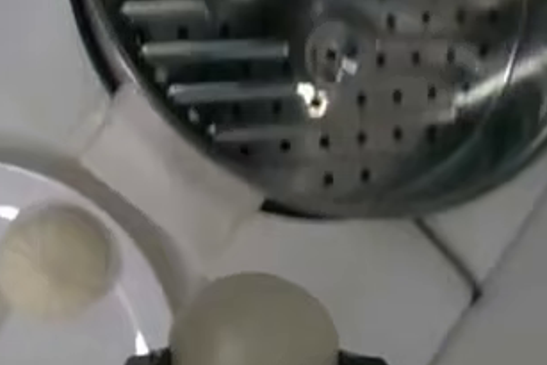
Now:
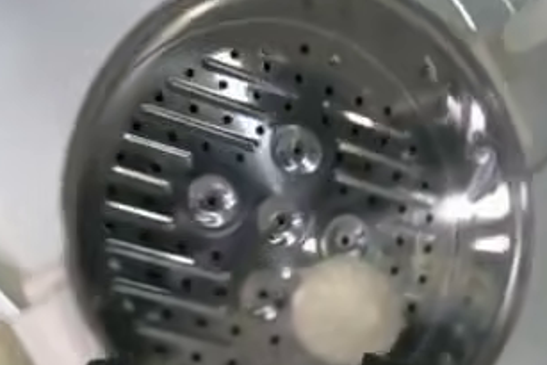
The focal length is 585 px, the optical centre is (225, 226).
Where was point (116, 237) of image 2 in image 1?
[153, 42]
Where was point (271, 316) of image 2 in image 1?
[351, 69]
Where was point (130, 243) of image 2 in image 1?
[171, 43]
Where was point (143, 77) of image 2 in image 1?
out of view
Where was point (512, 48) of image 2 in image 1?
out of view
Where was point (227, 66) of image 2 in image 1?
out of view
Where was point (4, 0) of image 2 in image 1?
out of view
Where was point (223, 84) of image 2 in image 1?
out of view
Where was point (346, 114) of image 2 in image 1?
out of view
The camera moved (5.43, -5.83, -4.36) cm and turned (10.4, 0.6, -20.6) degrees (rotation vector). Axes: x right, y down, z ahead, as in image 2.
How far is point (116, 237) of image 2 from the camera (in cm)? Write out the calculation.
Same point in image 1: (153, 42)
Lens distortion: small
With the camera's turn undone = (153, 42) rotated by (-10.4, -0.6, 20.6) degrees = (198, 137)
Disparity in y = 137 - 237 = -100 px
Pixels from centre = 137 - 226 = -89 px
Depth = (focal length × move down - pixels from centre × move ahead) / disparity = (585 × (-5.83) - (-89) × (-4.36)) / (-100) = (-3410.55 - 388.04) / (-100) = -3798.59 / (-100) = 38.0 cm
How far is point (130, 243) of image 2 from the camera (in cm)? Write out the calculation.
Same point in image 1: (171, 43)
Lens distortion: small
With the camera's turn undone = (171, 43) rotated by (-10.4, -0.6, 20.6) degrees = (214, 144)
Disparity in y = 144 - 243 = -99 px
Pixels from centre = 144 - 226 = -82 px
Depth = (focal length × move down - pixels from centre × move ahead) / disparity = (585 × (-5.83) - (-82) × (-4.36)) / (-99) = (-3410.55 - 357.52) / (-99) = -3768.07 / (-99) = 38.1 cm
